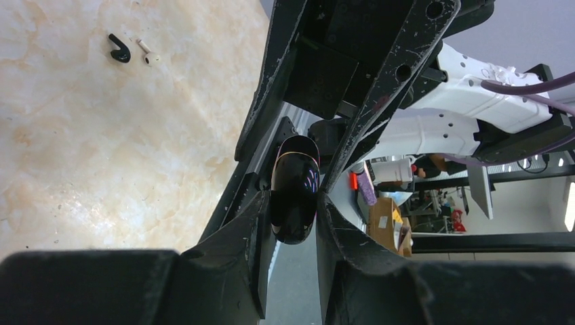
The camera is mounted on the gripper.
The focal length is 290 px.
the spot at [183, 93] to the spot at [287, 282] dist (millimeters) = 369
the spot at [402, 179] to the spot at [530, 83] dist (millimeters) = 785
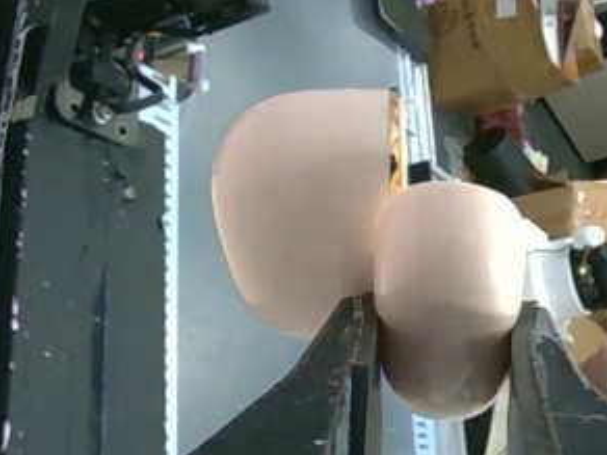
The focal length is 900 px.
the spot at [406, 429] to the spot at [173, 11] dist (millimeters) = 473
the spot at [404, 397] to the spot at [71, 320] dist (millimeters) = 437
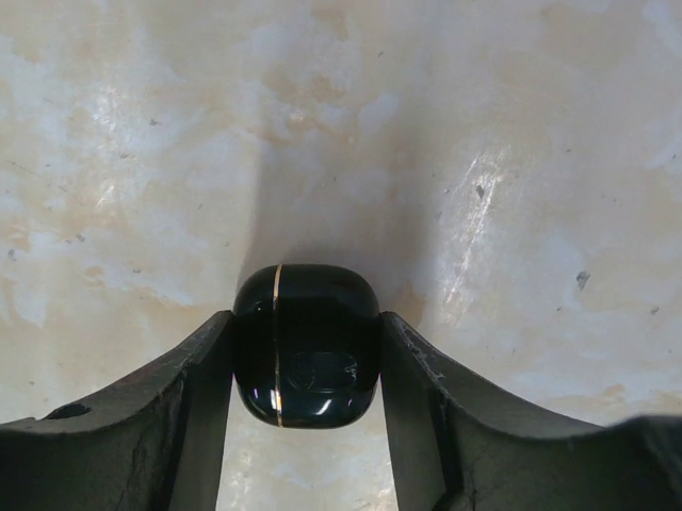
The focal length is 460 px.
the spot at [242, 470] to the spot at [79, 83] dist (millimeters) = 152
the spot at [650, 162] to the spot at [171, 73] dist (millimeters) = 142
